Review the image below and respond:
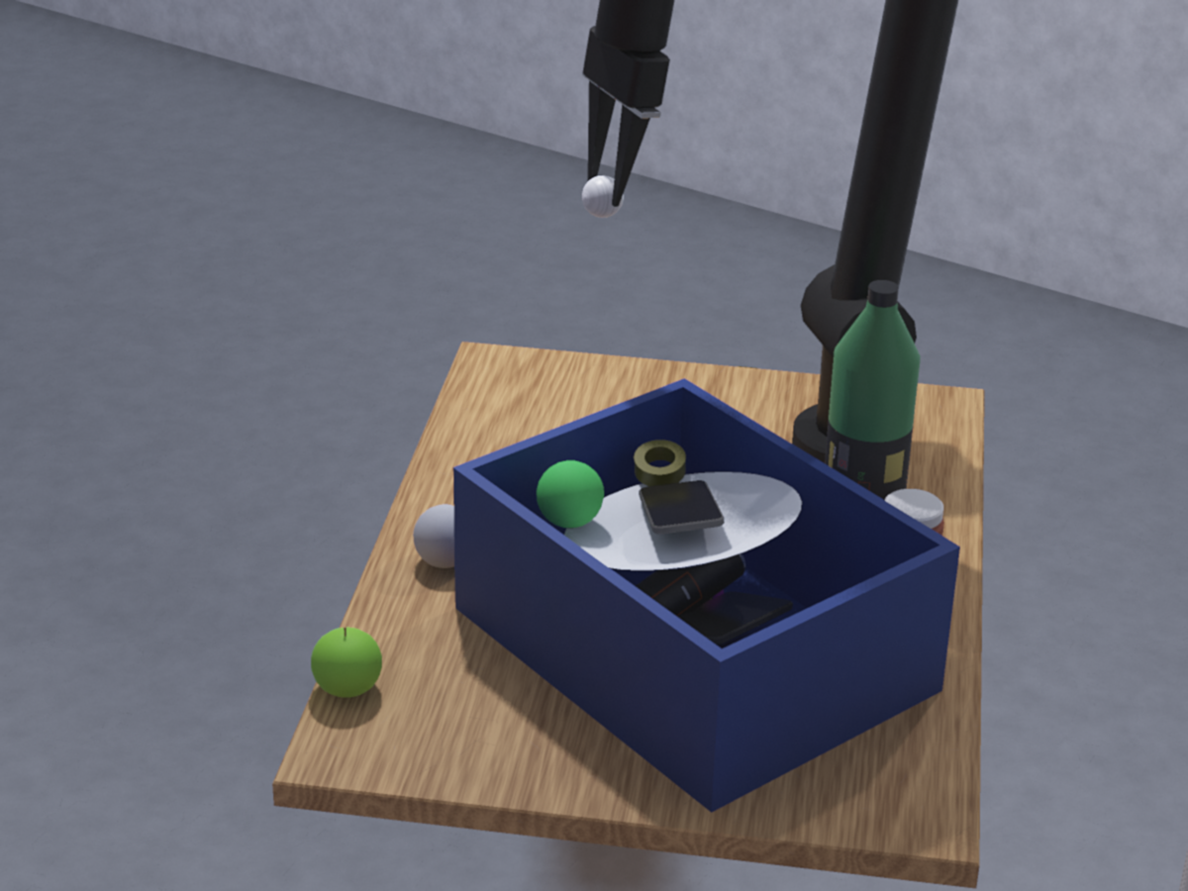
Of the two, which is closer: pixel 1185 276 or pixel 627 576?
pixel 627 576

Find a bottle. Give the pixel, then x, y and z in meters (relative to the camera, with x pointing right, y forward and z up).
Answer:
(874,396), at (0.284, 2.280, 0.050)

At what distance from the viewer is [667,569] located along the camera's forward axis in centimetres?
219.4

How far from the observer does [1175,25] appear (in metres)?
4.559

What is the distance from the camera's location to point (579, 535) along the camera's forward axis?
2229mm

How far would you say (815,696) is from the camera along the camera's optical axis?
2071mm

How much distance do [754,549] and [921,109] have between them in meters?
0.490

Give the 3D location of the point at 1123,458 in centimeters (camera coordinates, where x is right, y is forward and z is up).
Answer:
(102.6, 436.9, -2.6)

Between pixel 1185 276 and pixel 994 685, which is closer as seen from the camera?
pixel 994 685

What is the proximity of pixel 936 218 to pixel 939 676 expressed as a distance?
2.994 metres

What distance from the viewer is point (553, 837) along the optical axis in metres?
2.051

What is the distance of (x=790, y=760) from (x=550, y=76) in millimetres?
3603

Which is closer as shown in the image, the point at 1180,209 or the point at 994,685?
the point at 994,685

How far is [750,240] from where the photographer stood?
5163 mm

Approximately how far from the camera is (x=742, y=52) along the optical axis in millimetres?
5151

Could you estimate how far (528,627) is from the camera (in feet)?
7.228

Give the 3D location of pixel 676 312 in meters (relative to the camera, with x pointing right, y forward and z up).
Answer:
(0.178, 4.853, 0.287)

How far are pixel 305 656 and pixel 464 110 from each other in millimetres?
2253
